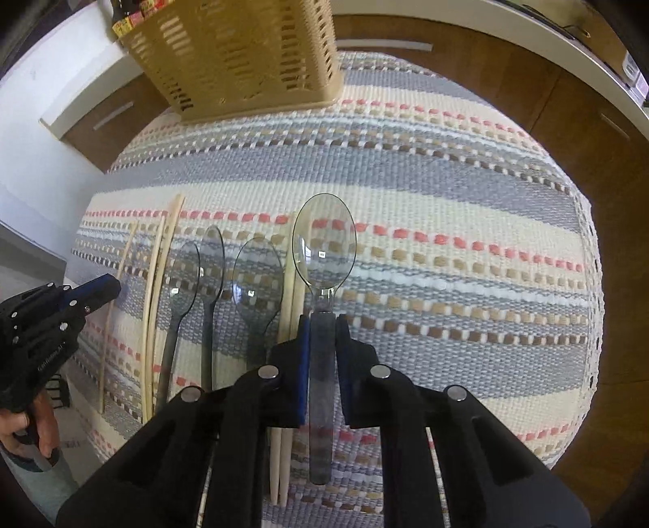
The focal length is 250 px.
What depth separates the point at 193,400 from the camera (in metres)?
0.061

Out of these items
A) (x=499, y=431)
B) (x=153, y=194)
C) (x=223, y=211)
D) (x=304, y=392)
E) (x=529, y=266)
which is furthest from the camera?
(x=153, y=194)

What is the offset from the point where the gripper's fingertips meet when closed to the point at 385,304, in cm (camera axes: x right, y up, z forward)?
(3.4, 1.4, 0.9)

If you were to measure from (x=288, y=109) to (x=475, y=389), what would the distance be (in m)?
0.262

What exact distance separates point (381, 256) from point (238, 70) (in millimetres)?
192

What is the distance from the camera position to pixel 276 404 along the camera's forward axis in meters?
0.067

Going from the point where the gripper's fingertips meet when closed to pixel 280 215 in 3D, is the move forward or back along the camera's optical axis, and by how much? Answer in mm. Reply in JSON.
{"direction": "forward", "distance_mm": 37}

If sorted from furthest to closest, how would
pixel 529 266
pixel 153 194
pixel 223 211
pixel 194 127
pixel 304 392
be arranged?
1. pixel 194 127
2. pixel 153 194
3. pixel 223 211
4. pixel 529 266
5. pixel 304 392

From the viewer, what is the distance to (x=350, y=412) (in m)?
0.066

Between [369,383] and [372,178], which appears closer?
[369,383]

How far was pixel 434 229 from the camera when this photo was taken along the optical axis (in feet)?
0.480

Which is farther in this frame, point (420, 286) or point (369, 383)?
point (420, 286)

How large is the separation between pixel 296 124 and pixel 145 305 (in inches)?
7.82

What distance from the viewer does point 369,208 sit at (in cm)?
15.7

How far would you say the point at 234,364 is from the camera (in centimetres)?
14.1

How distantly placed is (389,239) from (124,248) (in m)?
0.239

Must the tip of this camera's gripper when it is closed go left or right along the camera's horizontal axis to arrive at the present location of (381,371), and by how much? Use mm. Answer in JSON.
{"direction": "right", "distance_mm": 18}

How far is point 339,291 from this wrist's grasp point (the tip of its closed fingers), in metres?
0.027

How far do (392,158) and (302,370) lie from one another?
154 mm

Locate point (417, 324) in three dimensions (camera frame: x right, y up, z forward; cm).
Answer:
(5.3, -3.4, 13.2)

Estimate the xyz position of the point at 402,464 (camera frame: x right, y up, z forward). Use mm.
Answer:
(18, -46, 41)

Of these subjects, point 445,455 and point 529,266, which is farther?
point 529,266

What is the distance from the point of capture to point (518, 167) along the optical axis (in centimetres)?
14.8

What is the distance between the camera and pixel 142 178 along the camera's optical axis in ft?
0.701

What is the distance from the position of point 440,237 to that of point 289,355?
115 millimetres

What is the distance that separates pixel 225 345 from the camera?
14.5 centimetres

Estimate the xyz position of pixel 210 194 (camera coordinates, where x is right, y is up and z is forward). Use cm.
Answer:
(-9.2, 5.7, 18.4)
